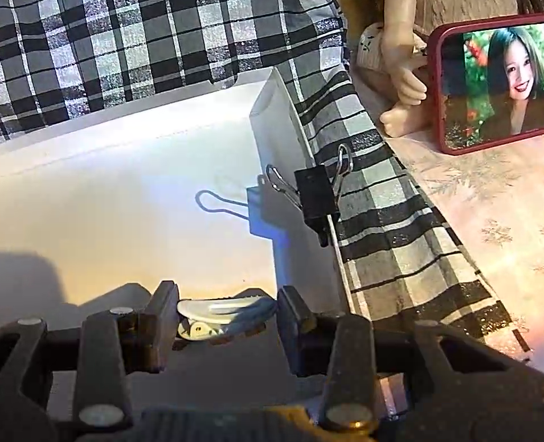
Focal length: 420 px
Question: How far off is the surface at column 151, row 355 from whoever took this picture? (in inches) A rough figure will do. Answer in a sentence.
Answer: Measured from the camera, the surface at column 151, row 355 is 4 inches away.

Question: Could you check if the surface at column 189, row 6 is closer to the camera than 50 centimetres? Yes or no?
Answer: Yes.

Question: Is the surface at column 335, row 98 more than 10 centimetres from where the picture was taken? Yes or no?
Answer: Yes.

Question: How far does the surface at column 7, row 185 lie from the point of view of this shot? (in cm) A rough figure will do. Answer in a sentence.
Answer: The range from the camera to the surface at column 7, row 185 is 30 centimetres.

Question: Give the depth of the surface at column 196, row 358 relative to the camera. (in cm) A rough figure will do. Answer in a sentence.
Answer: Relative to the camera, the surface at column 196, row 358 sits at a depth of 17 centimetres.

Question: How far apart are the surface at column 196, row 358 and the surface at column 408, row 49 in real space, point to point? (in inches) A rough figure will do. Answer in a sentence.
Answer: The surface at column 408, row 49 lies at a distance from the surface at column 196, row 358 of about 9 inches.

